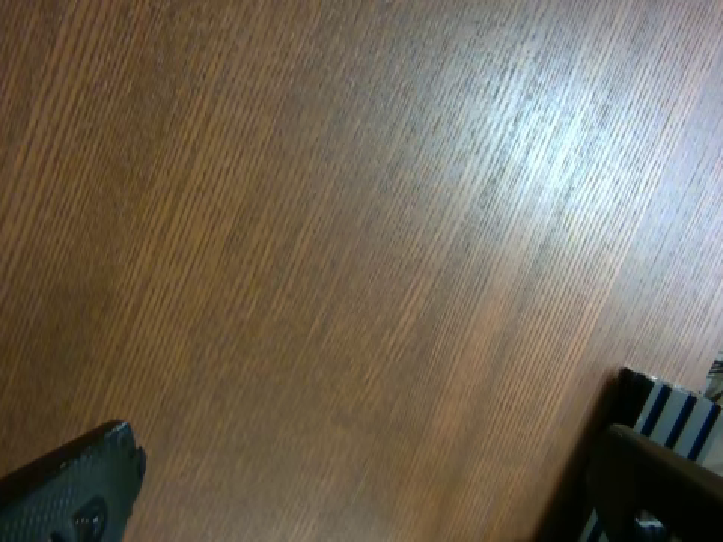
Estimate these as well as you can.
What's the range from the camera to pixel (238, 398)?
Looks like 21.5 cm.
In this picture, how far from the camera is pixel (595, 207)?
It's 24.1 cm away.
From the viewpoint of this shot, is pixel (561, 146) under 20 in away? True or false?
True
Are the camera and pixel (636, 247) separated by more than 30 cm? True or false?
False
